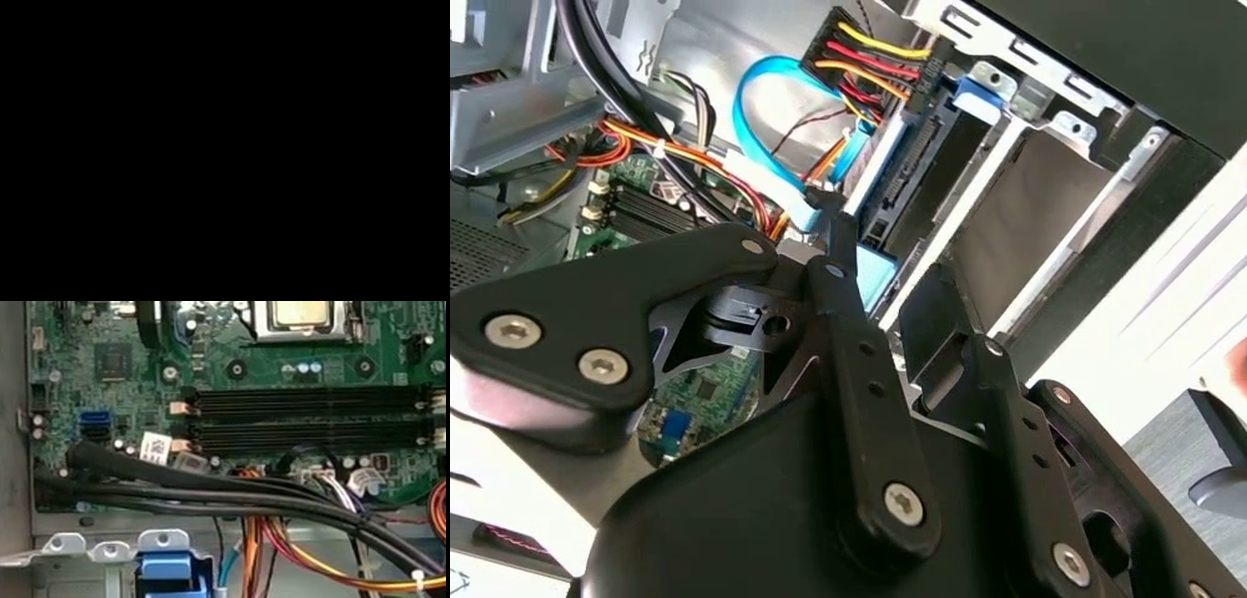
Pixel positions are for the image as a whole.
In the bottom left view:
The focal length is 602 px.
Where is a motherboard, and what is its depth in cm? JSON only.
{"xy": [263, 301], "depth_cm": 34.5}
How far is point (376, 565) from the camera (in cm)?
29.7
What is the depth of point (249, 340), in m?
0.35
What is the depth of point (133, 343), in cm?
34.7
